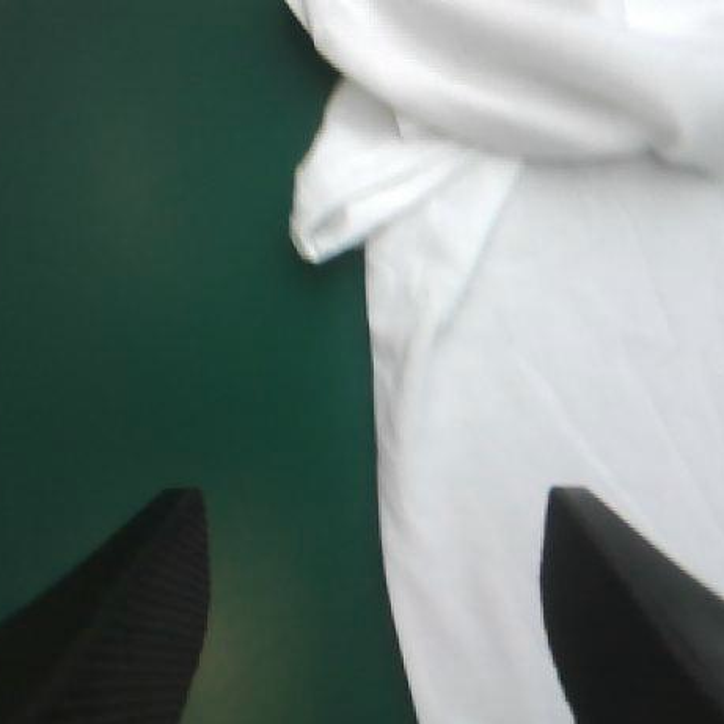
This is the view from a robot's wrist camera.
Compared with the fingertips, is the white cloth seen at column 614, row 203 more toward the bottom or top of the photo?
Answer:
Top.
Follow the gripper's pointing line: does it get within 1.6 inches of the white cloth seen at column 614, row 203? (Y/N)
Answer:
N.
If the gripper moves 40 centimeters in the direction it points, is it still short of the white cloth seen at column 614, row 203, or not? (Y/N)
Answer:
N.
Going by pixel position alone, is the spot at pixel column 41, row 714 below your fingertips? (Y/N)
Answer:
Y.
